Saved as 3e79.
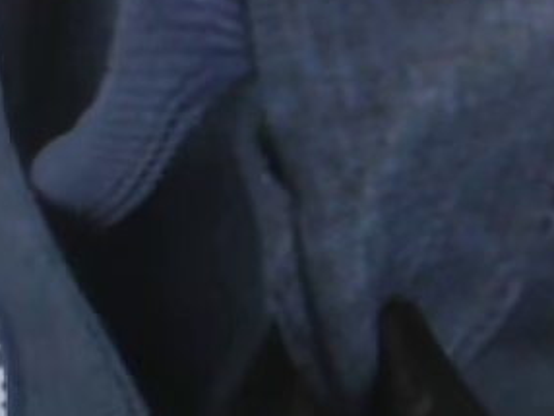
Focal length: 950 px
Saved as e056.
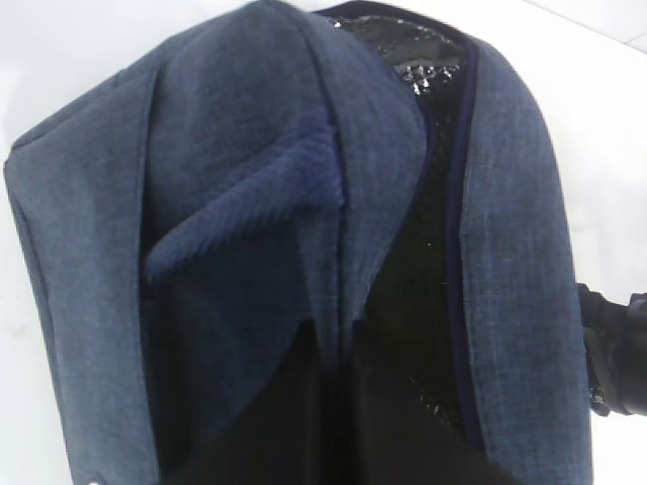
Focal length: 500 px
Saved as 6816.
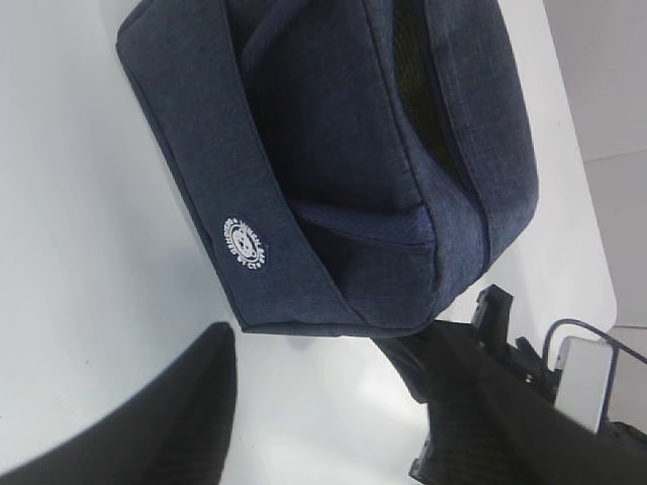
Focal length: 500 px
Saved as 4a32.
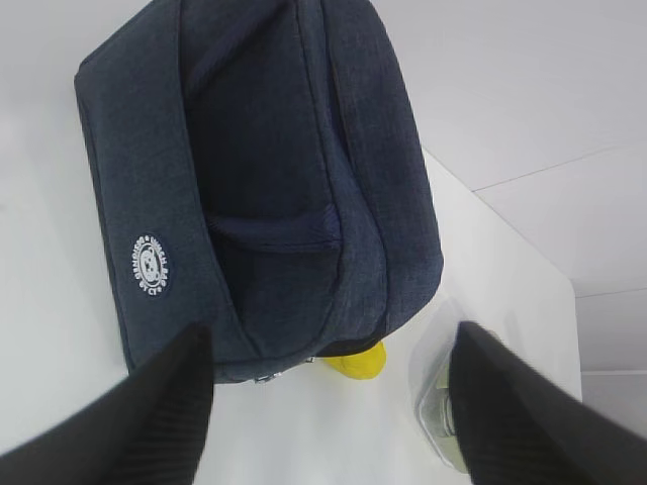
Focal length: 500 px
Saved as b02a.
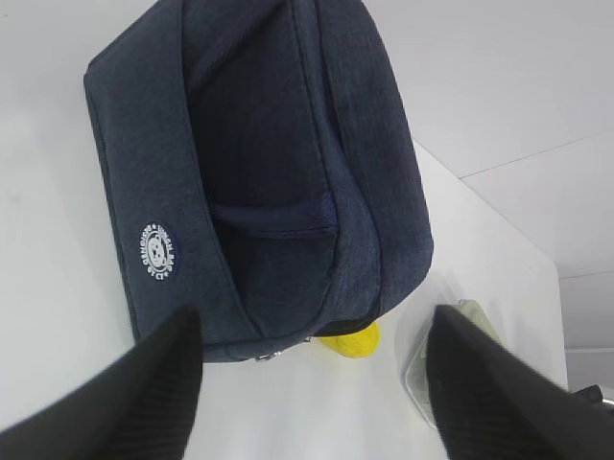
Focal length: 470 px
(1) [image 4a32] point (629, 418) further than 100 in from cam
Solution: No.
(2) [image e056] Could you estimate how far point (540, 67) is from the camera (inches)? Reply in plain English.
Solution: The camera is 17.8 in from point (540, 67).
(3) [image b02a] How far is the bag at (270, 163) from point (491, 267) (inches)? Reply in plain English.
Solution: approx 23.1 in
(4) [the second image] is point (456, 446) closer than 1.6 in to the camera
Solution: No.
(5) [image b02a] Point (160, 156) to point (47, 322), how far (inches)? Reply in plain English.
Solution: Close to 5.1 in.
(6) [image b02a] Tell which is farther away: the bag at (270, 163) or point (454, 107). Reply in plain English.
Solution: I'd go with point (454, 107).
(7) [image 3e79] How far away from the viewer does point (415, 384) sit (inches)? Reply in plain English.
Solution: 3.8 in from the camera.
